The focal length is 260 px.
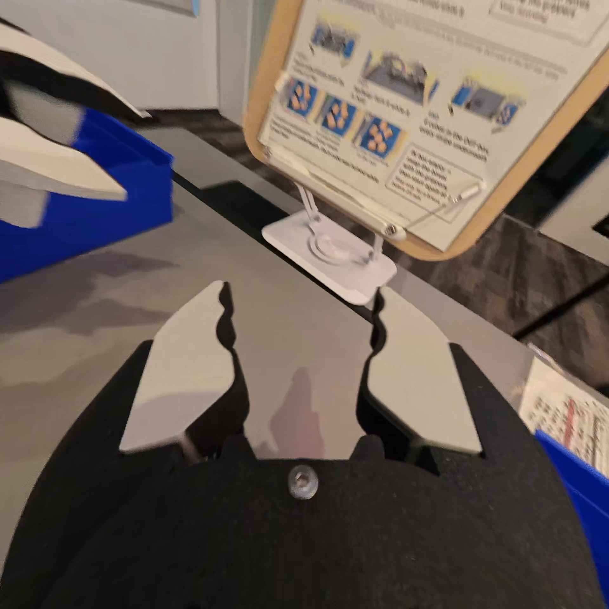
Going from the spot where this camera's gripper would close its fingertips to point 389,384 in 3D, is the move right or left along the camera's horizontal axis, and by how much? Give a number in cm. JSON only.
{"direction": "right", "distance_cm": 2.5}

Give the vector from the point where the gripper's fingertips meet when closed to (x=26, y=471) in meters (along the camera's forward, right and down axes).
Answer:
(0.050, -0.209, 0.136)

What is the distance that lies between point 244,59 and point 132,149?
311.1 centimetres

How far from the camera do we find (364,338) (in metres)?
0.358

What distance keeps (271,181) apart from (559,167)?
4.139m

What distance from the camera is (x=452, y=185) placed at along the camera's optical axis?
0.862ft

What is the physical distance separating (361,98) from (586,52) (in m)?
0.181

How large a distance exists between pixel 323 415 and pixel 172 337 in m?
0.226

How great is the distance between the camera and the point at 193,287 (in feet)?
1.124

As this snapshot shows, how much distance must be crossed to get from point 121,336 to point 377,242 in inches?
13.66

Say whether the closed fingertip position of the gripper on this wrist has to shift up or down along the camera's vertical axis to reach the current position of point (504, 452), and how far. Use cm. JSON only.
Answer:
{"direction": "down", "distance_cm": 4.4}

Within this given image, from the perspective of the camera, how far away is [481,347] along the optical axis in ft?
1.329

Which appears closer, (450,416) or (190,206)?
(450,416)

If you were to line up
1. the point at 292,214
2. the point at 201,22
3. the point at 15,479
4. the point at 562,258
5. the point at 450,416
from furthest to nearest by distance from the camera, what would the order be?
1. the point at 562,258
2. the point at 201,22
3. the point at 292,214
4. the point at 15,479
5. the point at 450,416

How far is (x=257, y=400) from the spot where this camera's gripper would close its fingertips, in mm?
174

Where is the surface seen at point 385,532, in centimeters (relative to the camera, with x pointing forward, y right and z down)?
(4.3, 1.3, 3.8)

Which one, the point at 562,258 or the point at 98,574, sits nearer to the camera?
the point at 98,574

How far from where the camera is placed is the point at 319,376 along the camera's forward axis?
304 mm

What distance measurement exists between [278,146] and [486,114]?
22.8 cm

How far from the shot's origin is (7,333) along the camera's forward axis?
0.251 m

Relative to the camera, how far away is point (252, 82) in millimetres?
2868

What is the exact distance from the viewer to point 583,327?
188.1cm

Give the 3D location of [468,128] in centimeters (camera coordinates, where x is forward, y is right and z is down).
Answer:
(24.7, 15.8, -17.0)

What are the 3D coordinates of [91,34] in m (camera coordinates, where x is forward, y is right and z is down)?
(1.930, -1.607, -2.038)

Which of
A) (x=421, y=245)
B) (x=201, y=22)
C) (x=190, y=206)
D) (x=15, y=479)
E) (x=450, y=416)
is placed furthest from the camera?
(x=201, y=22)

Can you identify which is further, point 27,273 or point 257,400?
point 27,273

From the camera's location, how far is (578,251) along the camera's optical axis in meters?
2.940
